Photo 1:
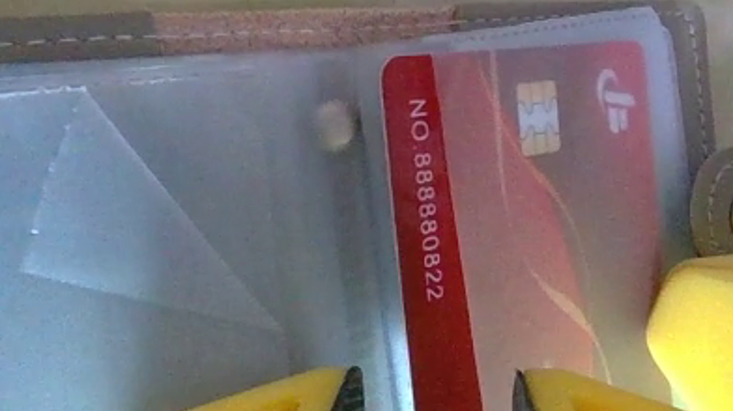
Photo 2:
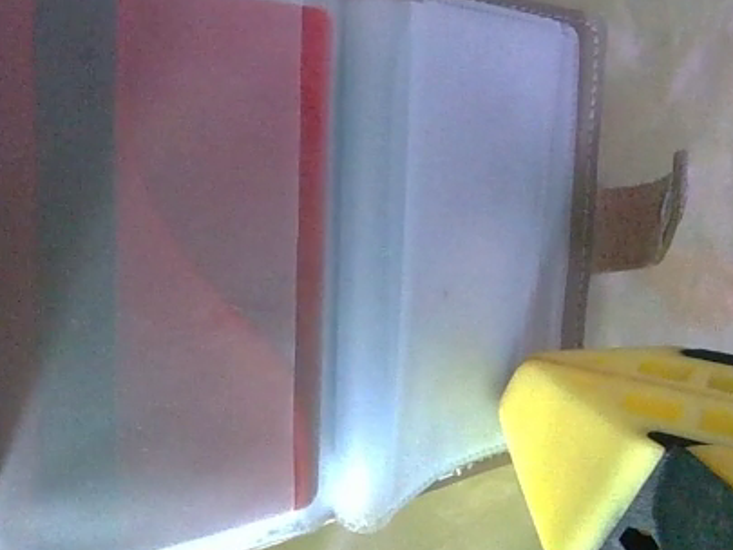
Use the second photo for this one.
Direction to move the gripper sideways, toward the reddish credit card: left.
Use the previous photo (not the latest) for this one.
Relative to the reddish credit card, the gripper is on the left.
